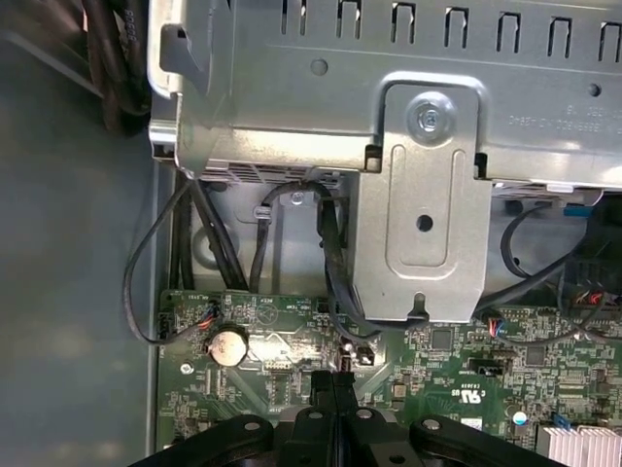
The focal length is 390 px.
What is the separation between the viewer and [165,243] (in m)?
0.224

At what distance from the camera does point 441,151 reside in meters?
0.136

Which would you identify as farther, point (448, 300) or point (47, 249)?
point (448, 300)

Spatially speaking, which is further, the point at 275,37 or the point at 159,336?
the point at 159,336

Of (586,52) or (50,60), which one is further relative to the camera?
(586,52)

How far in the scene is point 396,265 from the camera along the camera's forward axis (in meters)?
0.137

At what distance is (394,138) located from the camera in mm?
135

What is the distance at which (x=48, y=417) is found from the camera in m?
0.120

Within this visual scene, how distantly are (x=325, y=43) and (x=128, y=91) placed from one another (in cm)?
6.7

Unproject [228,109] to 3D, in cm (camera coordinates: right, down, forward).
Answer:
(-2.6, -4.2, 12.7)

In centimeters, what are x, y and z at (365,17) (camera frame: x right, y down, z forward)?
(2.0, -7.6, 13.2)

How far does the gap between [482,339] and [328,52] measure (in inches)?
7.17

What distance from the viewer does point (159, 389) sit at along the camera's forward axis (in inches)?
8.61

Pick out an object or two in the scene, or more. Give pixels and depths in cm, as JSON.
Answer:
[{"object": "coin battery", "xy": [228, 344], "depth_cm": 21.3}]

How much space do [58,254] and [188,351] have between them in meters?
0.114

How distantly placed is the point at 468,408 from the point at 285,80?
21.0 cm

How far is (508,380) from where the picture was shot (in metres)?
0.228

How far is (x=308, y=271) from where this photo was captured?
233 millimetres
